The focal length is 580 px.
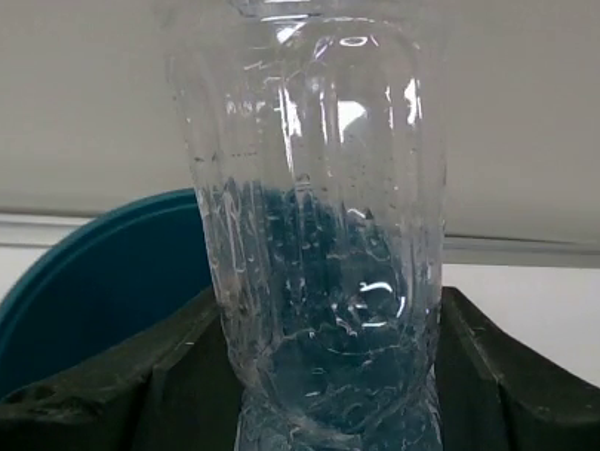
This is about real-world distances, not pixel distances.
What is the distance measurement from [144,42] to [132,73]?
0.037 metres

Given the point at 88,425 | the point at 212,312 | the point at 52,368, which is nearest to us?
the point at 88,425

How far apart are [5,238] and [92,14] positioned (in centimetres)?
28.2

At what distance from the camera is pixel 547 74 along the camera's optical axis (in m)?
0.539

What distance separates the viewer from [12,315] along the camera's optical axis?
0.992ft

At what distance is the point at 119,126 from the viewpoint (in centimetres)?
59.1

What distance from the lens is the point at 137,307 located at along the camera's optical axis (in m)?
0.403

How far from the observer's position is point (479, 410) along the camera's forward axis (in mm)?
79

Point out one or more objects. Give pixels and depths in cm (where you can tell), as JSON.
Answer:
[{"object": "bin", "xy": [85, 300], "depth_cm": 35.4}, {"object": "clear bottle", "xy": [320, 226]}]

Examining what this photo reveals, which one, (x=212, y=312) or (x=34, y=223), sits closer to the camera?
(x=212, y=312)

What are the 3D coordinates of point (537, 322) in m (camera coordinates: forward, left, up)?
(0.664, -0.282, -0.115)

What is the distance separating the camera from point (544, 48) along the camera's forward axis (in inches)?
20.26

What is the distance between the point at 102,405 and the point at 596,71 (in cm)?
58.3

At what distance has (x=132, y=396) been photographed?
0.079 meters

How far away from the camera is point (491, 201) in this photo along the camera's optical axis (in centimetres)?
68.6

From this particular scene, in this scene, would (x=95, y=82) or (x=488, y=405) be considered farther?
(x=95, y=82)

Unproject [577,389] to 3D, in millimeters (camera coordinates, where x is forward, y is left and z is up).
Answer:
(76, -38, -23)

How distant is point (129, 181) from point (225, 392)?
564 millimetres
